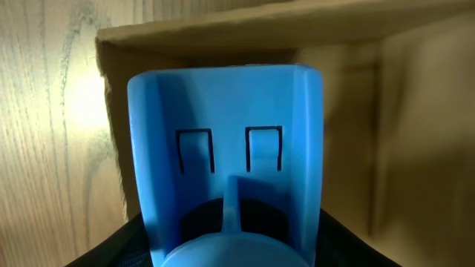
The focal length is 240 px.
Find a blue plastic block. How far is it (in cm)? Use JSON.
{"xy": [226, 122], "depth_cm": 8.1}
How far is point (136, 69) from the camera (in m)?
0.11
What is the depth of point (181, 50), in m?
0.13
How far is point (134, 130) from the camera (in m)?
0.07
